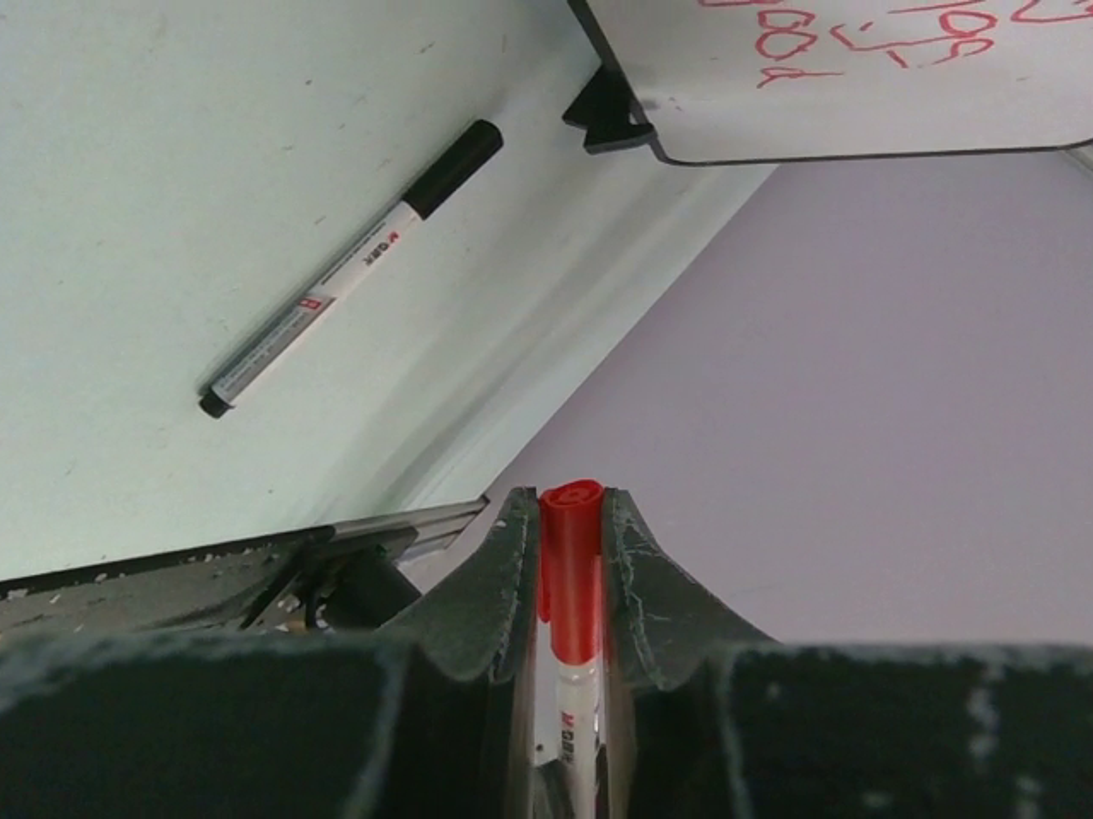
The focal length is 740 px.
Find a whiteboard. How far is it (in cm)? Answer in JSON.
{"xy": [772, 81], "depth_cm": 27.8}
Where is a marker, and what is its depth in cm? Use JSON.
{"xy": [480, 140], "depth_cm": 26.1}
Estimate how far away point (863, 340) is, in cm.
79.9
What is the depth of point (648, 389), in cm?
82.3
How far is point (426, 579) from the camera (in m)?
0.859
